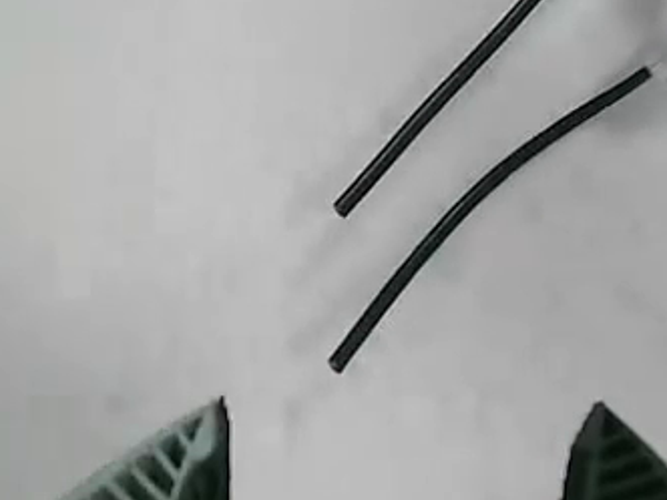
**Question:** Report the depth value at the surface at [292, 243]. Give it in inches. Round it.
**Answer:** 10 in.

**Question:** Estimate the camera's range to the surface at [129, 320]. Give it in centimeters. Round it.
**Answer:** 25 cm.

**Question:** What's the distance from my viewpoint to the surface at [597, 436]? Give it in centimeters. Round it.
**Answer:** 12 cm.

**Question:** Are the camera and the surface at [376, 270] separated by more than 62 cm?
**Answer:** No.

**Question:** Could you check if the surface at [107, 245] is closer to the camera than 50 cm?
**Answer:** Yes.

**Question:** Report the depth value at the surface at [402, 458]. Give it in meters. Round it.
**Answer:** 0.24 m.

